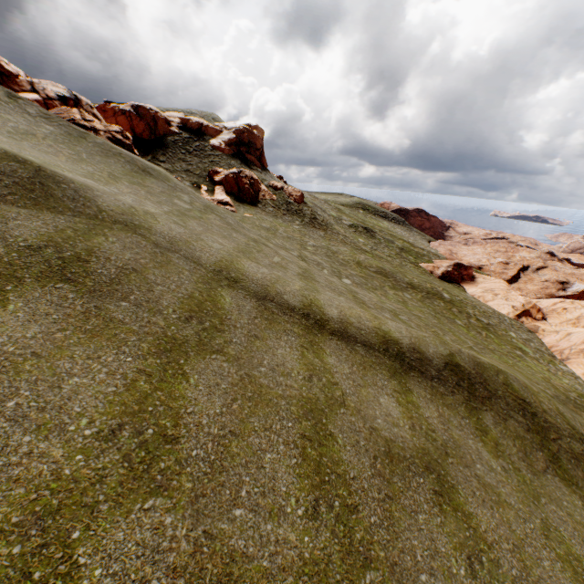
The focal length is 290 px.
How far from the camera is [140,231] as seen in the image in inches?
344

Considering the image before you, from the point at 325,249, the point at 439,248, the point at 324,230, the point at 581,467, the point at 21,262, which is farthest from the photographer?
the point at 439,248

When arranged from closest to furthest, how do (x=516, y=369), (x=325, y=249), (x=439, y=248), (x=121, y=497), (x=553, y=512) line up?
(x=121, y=497), (x=553, y=512), (x=516, y=369), (x=325, y=249), (x=439, y=248)

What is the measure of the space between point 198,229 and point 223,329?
22.3 ft

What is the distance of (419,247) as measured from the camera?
195 feet

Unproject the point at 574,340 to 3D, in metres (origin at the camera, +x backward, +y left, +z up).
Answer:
(-29.12, -28.17, -4.87)

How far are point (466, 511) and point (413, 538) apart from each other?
199cm

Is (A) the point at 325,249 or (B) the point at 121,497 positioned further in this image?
(A) the point at 325,249

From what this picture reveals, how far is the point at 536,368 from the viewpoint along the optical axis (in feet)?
76.0

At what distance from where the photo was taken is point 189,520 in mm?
3713

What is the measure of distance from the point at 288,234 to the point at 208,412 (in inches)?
1051

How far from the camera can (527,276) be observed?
5953 cm

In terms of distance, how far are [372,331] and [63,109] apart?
926 inches

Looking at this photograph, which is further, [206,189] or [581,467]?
[206,189]

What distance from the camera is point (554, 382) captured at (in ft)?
69.8

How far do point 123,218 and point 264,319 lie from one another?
17.1 feet

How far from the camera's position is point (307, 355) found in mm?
8227

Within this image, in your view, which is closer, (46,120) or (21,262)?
(21,262)

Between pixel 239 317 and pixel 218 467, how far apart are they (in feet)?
13.2

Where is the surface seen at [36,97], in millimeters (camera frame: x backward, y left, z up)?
(-20609, 18065, 13750)

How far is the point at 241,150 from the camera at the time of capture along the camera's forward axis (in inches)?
1599

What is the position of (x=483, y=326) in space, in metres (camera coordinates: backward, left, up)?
(-28.30, -18.53, -3.32)

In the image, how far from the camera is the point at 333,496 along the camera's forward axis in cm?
504
